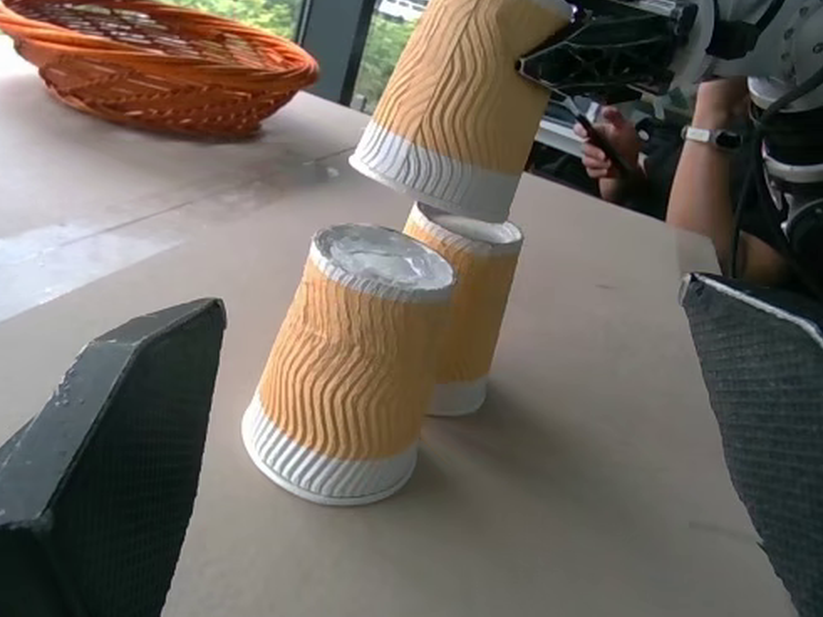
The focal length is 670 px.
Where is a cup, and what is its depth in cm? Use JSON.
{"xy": [336, 414], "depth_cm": 23.1}
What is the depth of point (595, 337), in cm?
42.7
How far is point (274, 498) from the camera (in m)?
0.233
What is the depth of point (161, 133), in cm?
55.0
